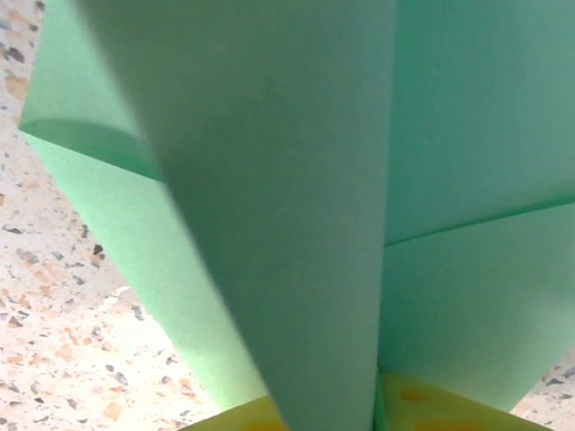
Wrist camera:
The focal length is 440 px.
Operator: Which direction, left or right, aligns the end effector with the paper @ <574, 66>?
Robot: For the paper @ <574, 66>, it's right.
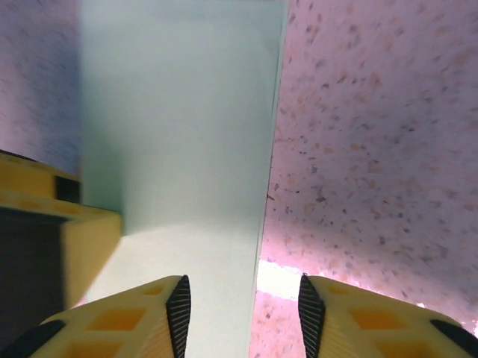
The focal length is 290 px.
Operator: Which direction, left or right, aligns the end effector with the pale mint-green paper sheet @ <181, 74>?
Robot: For the pale mint-green paper sheet @ <181, 74>, it's left.
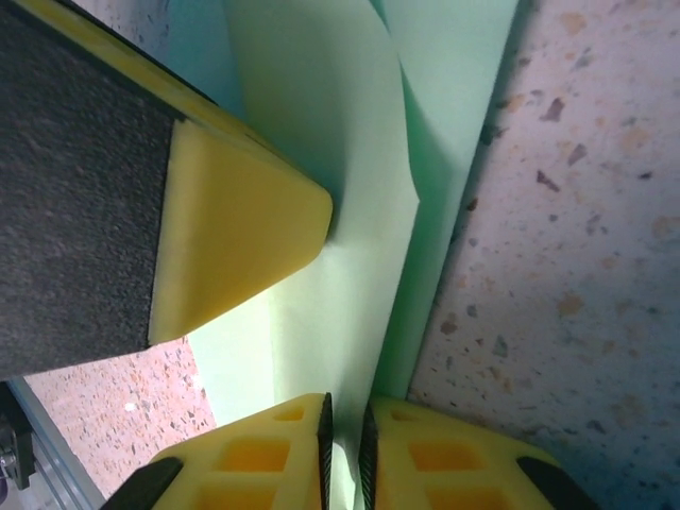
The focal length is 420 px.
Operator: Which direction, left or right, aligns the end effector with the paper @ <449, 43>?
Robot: For the paper @ <449, 43>, it's right.
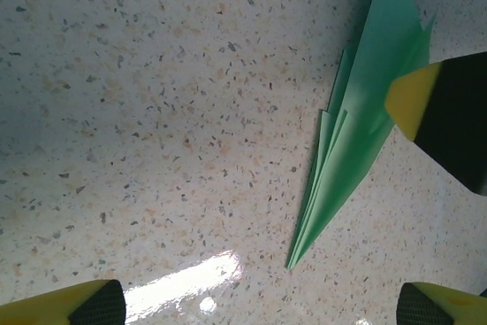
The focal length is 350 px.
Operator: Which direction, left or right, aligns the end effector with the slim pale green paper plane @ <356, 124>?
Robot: For the slim pale green paper plane @ <356, 124>, it's right.
